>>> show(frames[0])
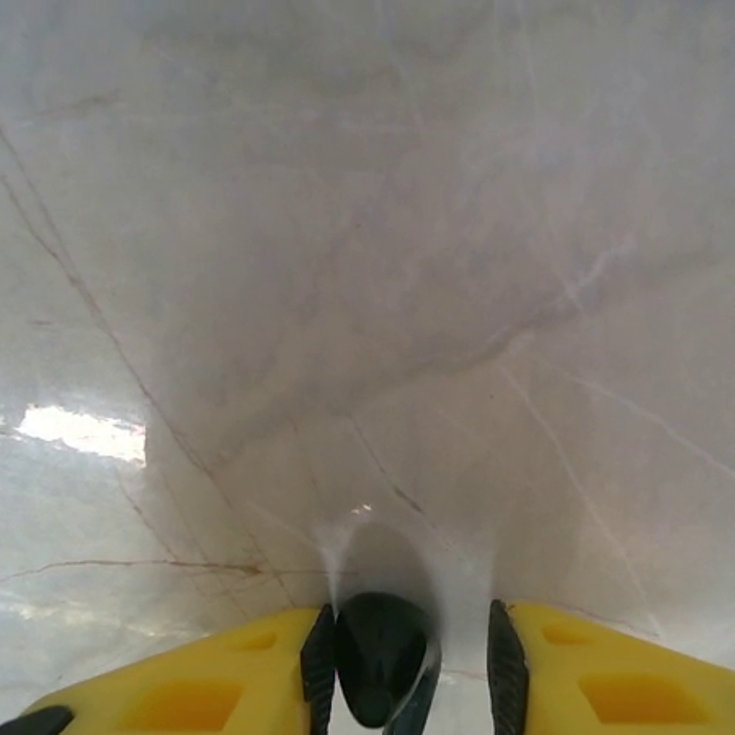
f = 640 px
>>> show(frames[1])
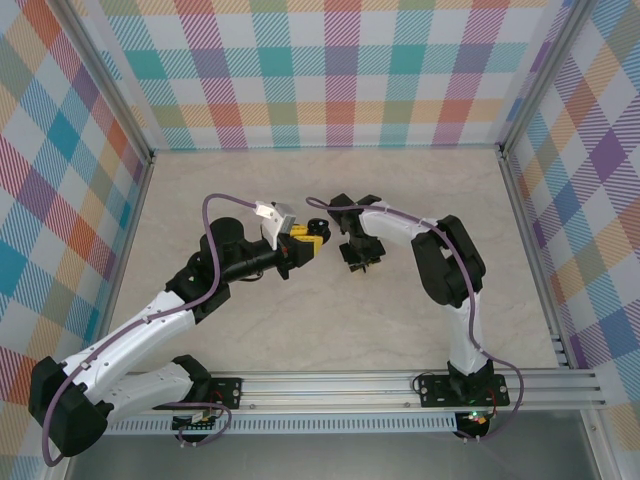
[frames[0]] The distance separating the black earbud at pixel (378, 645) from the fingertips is 0.4 inches.
